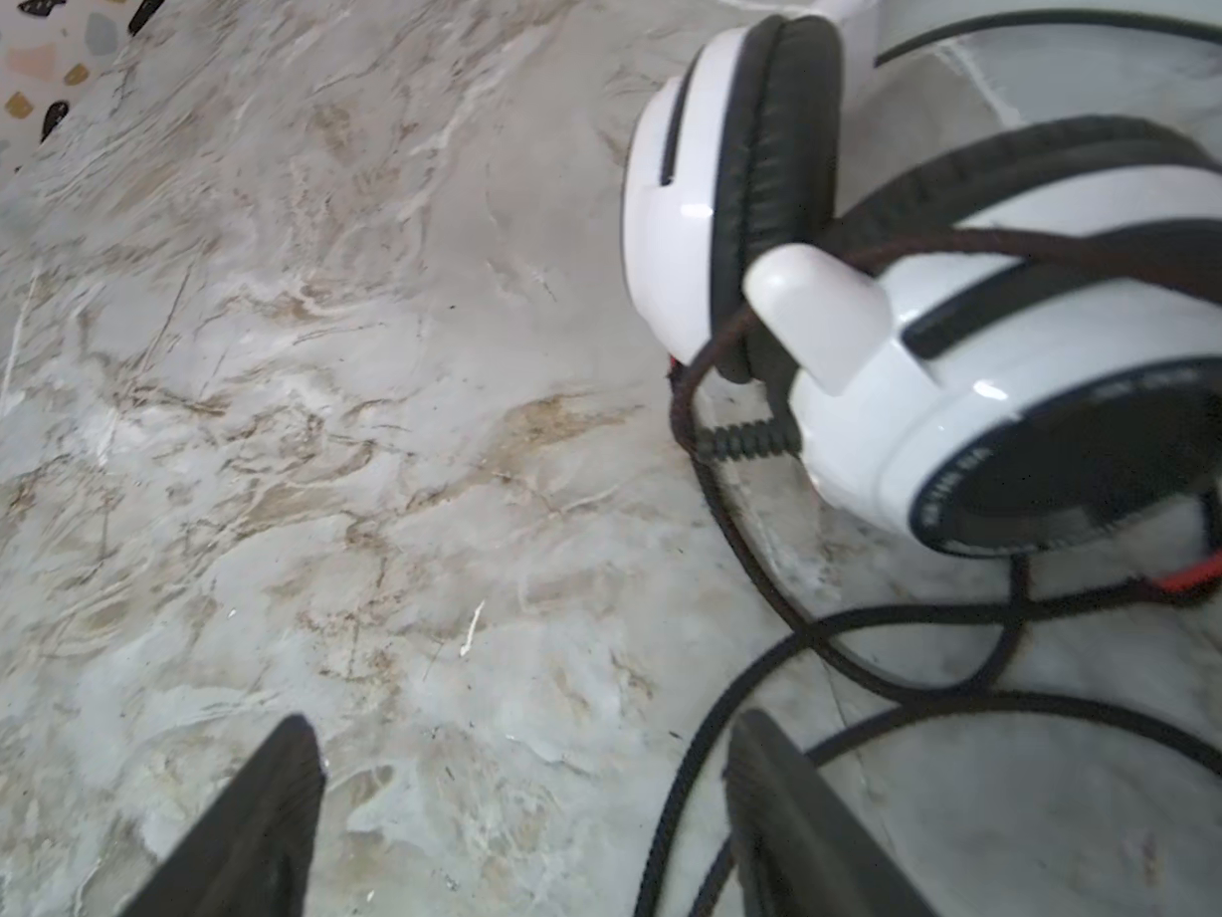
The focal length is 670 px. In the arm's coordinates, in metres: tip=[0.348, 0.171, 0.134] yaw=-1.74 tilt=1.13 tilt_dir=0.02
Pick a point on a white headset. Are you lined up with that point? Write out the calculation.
White headset: at (980, 351)
Spot straight below the gripper: (678, 809)
Gap right in the image ≈ 0.081 m
Gap up in the image ≈ 0.059 m
Image right, in the arm's axes = (cos(yaw), sin(yaw)) = (cos(-1.74), sin(-1.74)) = (-0.168, -0.986)
Image up, in the arm's axes = (-sin(yaw), cos(yaw)) = (0.986, -0.168)
Move = gap right × image right + gap up × image up = 0.081 × (-0.168, -0.986) + 0.059 × (0.986, -0.168) = (0.045, -0.090) m
New position = tip + move = (0.348, 0.171) + (0.045, -0.090) = (0.393, 0.081) m
Distance to move = √(0.045² + (-0.090)²) = 0.101 m
Lined up (within 0.02 m)? 0.101 ≥ 0.02, so no
